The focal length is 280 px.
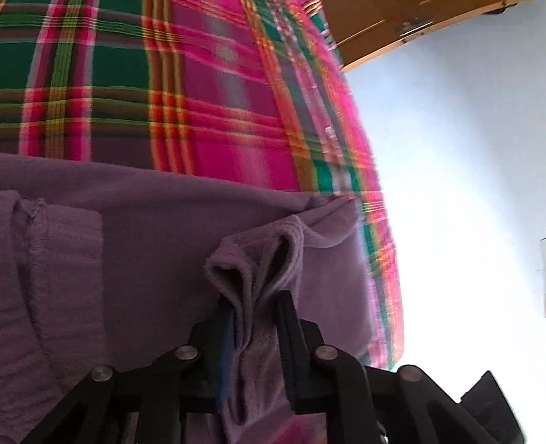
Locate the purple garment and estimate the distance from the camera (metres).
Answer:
(122, 233), 0.093 metres

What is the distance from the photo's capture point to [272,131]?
7.34 inches

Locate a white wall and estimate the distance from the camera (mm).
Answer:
(486, 156), 983 mm

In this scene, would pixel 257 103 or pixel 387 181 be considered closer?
pixel 257 103

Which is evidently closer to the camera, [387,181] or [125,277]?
[125,277]

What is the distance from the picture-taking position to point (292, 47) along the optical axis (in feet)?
0.863

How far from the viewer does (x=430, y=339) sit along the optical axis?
1.268 meters

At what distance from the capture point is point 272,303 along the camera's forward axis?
12.0 cm

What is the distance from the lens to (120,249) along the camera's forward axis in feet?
0.299

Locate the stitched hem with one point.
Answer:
[37, 233]

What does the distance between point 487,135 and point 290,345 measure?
1.392 m

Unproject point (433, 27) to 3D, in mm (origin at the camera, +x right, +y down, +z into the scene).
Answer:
(679, -799, 800)

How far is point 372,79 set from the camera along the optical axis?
4.114 feet

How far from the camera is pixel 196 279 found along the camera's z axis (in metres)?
0.114

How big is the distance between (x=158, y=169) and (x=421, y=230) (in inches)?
54.76

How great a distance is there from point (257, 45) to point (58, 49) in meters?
0.169

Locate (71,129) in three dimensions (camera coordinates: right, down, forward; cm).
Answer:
(-7.7, -3.6, 8.2)

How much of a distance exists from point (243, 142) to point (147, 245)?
88 mm

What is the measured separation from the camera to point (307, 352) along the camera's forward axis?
0.271 ft

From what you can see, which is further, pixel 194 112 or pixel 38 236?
pixel 194 112
